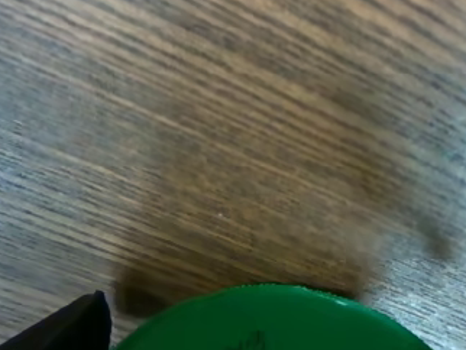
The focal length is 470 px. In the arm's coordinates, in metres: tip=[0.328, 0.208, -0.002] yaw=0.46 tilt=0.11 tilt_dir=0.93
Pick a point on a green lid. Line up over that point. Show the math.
Green lid: pixel (278, 346)
Spot straight below the gripper: (294, 319)
Error right in the image ≈ -0.004 m
Error up in the image ≈ 0.002 m
Image right, in the arm's axes = (cos(yaw), sin(yaw)) = (cos(0.46), sin(0.46)) = (0.896, 0.444)
Image up, in the arm's axes = (-sin(yaw), cos(yaw)) = (-0.444, 0.896)
Move = error right · image right + error up · image up = -0.004 · (0.896, 0.444) + 0.002 · (-0.444, 0.896) = (-0.004, 0.000) m
Target = tip + move = (0.328, 0.208) + (-0.004, 0.000) = (0.324, 0.208) m
Distance to move = √((-0.004)² + 0.000²) = 0.004 m
Lined up already (within 0.02 m)? 0.004 < 0.02, so yes
